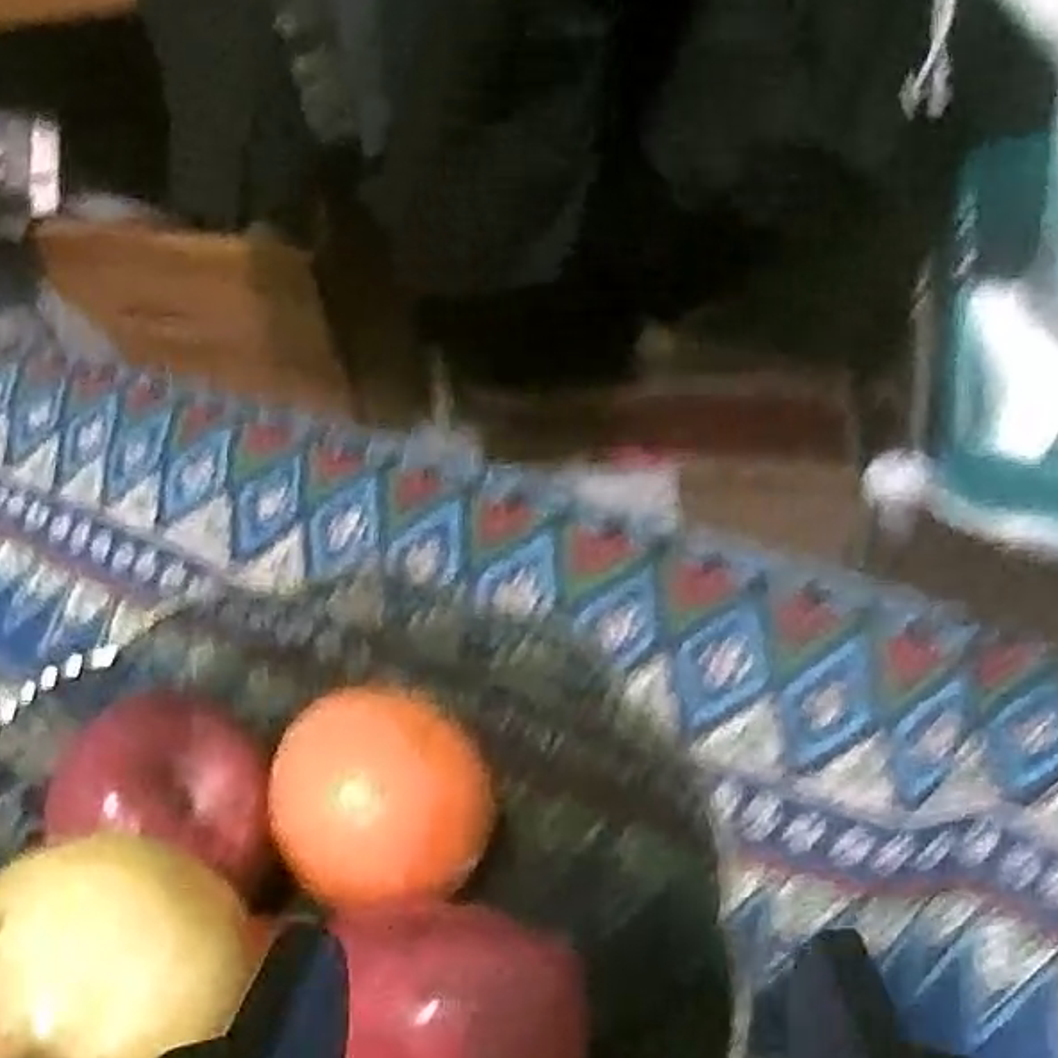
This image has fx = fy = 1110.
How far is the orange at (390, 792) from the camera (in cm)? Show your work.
Real size: about 6.1 cm
Edges: (269, 809), (490, 779)
Apparent size = sqrt((490 - 269)^2 + (809 - 779)^2) = 223 px
Depth = focal length * real size / apparent size = 1110 * 6.1 / 223 = 30.4 cm
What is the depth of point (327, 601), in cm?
32.9
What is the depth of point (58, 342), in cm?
89.3
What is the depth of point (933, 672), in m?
0.329
